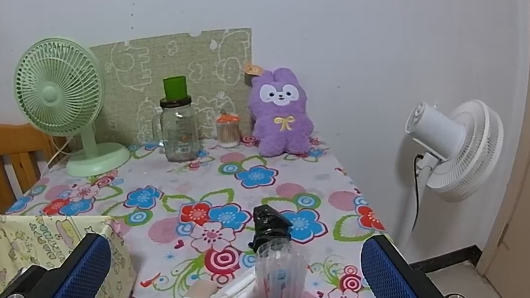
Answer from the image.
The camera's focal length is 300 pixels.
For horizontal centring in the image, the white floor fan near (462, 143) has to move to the left.
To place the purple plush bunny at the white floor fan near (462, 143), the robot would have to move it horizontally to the right in the image.
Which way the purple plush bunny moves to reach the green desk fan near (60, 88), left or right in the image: left.
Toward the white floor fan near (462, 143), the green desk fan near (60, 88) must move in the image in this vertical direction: down.
